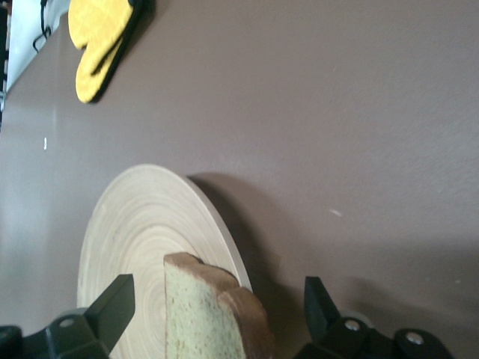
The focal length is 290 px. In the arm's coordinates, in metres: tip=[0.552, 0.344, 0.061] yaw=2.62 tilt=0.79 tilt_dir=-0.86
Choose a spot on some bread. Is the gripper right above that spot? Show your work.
Bread: pixel (217, 319)
Spot straight below the gripper: (239, 281)
Error right in the image ≈ -0.006 m
Error up in the image ≈ -0.020 m
Image right, in the arm's axes = (cos(yaw), sin(yaw)) = (cos(2.62), sin(2.62)) = (-0.867, 0.498)
Image up, in the arm's axes = (-sin(yaw), cos(yaw)) = (-0.498, -0.867)
Move = error right × image right + error up × image up = -0.006 × (-0.867, 0.498) + (-0.020) × (-0.498, -0.867) = (0.015, 0.014) m
Goal = tip + move = (0.552, 0.344) + (0.015, 0.014) = (0.567, 0.358) m
Length of the move = √(0.015² + 0.014²) = 0.021 m
Lined up (within 0.02 m)? 0.021 ≥ 0.02, so no
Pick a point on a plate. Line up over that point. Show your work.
Plate: pixel (152, 213)
Spot straight below the gripper: (239, 281)
Error right in the image ≈ -0.142 m
Error up in the image ≈ 0.044 m
Image right, in the arm's axes = (cos(yaw), sin(yaw)) = (cos(2.62), sin(2.62)) = (-0.867, 0.498)
Image up, in the arm's axes = (-sin(yaw), cos(yaw)) = (-0.498, -0.867)
Move = error right × image right + error up × image up = -0.142 × (-0.867, 0.498) + 0.044 × (-0.498, -0.867) = (0.101, -0.109) m
Goal = tip + move = (0.552, 0.344) + (0.101, -0.109) = (0.653, 0.235) m
Length of the move = √(0.101² + (-0.109)²) = 0.149 m
Lined up before the move (within 0.02 m)? 0.149 ≥ 0.02, so no
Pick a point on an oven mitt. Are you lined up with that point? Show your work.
Oven mitt: pixel (102, 25)
Spot straight below the gripper: (239, 281)
Error right in the image ≈ -0.287 m
Error up in the image ≈ 0.319 m
Image right, in the arm's axes = (cos(yaw), sin(yaw)) = (cos(2.62), sin(2.62)) = (-0.867, 0.498)
Image up, in the arm's axes = (-sin(yaw), cos(yaw)) = (-0.498, -0.867)
Move = error right × image right + error up × image up = -0.287 × (-0.867, 0.498) + 0.319 × (-0.498, -0.867) = (0.090, -0.419) m
Goal = tip + move = (0.552, 0.344) + (0.090, -0.419) = (0.642, -0.075) m
Length of the move = √(0.090² + (-0.419)²) = 0.429 m
Lined up (within 0.02 m)? 0.429 ≥ 0.02, so no
